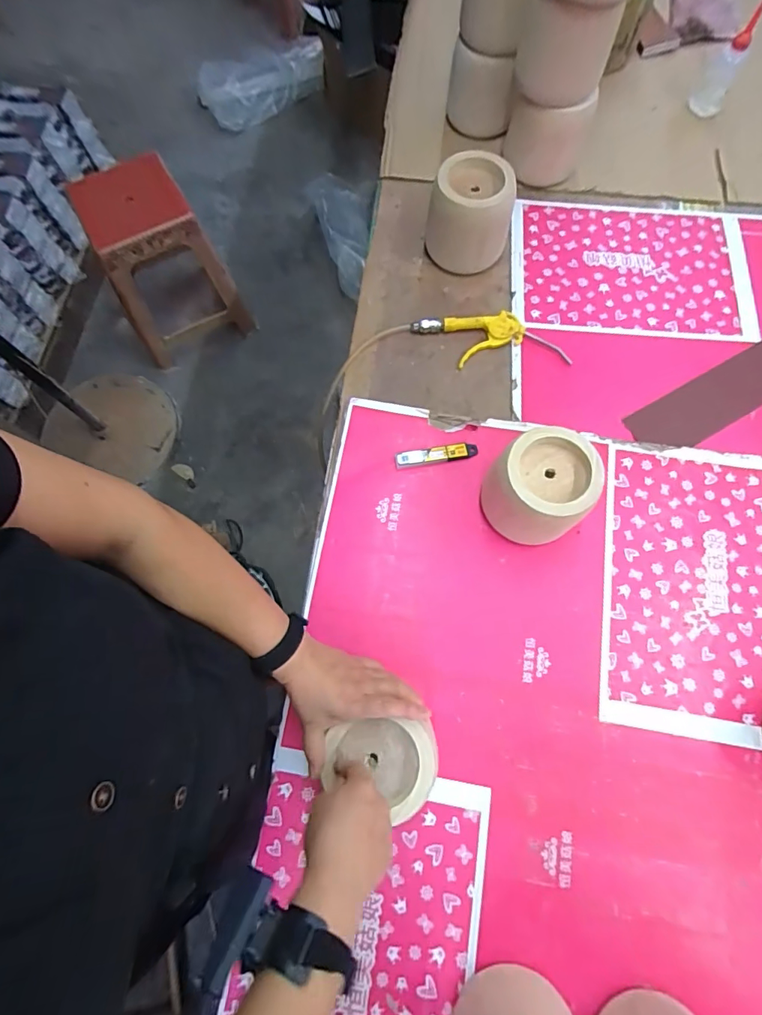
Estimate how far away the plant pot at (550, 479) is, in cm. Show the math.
Opposite edges: (481, 485), (604, 485)
Actual span ~ 16.9 cm
Span in the image = 604 - 481 = 123 px
Focal length ~ 470 px
Depth = focal length * actual span / span in the image = 470 * 16.9 / 123 = 64.6 cm
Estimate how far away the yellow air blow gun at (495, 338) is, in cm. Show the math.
Opposite edges: (409, 326), (571, 362)
Actual span ~ 27.6 cm
Span in the image = sqrt((571 - 409)**2 + (362 - 326)**2) = 166 px
Depth = focal length * actual span / span in the image = 470 * 27.6 / 166 = 78.1 cm
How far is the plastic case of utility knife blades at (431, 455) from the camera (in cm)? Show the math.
Opposite edges: (395, 462), (477, 448)
Actual span ~ 12.9 cm
Span in the image = sqrt((477 - 395)**2 + (462 - 448)**2) = 83 px
Depth = focal length * actual span / span in the image = 470 * 12.9 / 83 = 73.0 cm
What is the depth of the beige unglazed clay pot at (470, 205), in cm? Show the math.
Opposite edges: (482, 150), (457, 275)
Actual span ~ 21.5 cm
Span in the image = sqrt((482 - 457)**2 + (275 - 150)**2) = 127 px
Depth = focal length * actual span / span in the image = 470 * 21.5 / 127 = 79.6 cm
